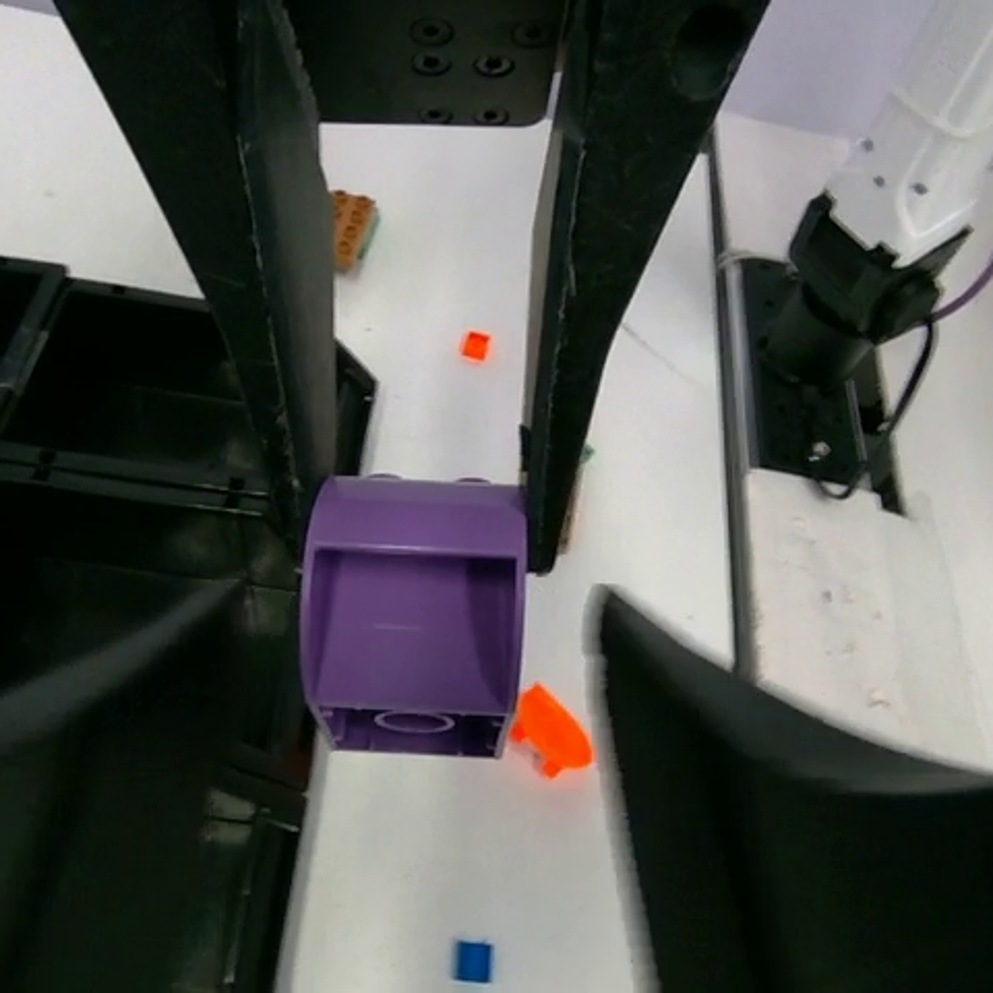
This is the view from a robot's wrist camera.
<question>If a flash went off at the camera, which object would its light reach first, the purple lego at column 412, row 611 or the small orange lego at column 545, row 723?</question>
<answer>The purple lego</answer>
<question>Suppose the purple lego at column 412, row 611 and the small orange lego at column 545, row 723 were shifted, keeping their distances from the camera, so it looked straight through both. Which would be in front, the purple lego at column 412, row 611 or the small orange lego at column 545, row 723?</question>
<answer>The purple lego</answer>
